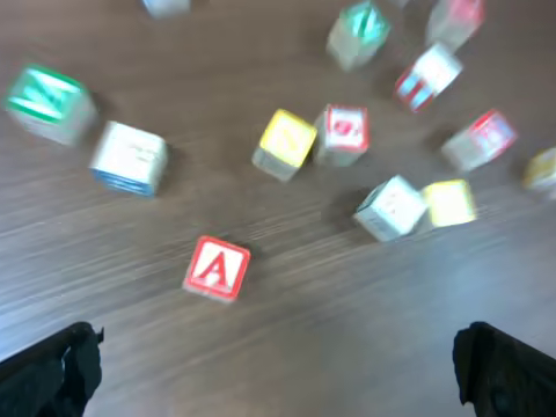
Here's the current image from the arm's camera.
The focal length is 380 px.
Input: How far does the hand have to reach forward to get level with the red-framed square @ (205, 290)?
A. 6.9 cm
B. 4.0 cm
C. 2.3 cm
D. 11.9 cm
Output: D.
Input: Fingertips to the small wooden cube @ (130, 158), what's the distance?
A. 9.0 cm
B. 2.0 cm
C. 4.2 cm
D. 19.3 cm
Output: D.
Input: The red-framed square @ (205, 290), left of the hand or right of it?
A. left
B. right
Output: A.
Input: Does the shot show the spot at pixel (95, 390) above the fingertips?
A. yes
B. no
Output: B.
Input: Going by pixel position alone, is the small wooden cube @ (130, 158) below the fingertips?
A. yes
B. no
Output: B.
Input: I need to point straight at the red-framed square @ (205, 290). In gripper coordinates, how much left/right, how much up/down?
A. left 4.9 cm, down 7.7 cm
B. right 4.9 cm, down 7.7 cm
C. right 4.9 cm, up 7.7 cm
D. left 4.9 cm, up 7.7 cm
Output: A.
